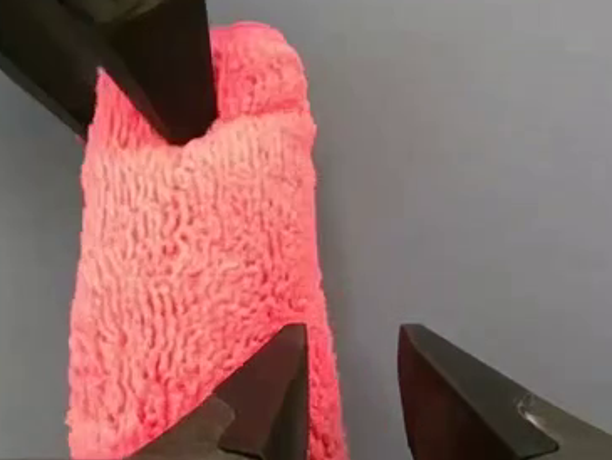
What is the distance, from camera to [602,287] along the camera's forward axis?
0.144 meters

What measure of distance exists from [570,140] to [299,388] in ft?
0.411

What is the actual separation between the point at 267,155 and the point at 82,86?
6.0cm

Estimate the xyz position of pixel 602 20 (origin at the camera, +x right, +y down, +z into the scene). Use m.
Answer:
(0.098, -0.069, 0.182)

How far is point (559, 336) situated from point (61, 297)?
0.137 m

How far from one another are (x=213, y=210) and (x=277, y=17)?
0.109 m

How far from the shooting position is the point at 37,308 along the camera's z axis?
0.503 feet

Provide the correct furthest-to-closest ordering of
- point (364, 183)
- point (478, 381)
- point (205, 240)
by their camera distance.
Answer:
point (364, 183) > point (205, 240) > point (478, 381)

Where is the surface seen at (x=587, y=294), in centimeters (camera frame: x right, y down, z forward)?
(7.5, 1.7, 14.3)

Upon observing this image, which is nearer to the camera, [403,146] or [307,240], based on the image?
[307,240]

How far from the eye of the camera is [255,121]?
0.121 meters

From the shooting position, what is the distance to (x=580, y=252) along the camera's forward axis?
0.149 metres

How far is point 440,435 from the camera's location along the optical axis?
8.0 cm

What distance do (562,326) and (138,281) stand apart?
10.6 centimetres

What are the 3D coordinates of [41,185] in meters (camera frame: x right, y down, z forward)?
(-0.084, -0.014, 0.171)

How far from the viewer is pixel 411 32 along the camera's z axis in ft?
0.612

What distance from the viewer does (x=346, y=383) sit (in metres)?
0.139

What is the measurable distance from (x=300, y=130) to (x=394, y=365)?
64 mm

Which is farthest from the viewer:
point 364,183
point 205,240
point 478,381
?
point 364,183

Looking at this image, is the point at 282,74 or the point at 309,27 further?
the point at 309,27

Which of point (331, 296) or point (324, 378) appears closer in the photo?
point (324, 378)

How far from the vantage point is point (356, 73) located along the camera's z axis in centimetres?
18.1

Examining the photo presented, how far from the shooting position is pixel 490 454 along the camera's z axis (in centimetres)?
6.4
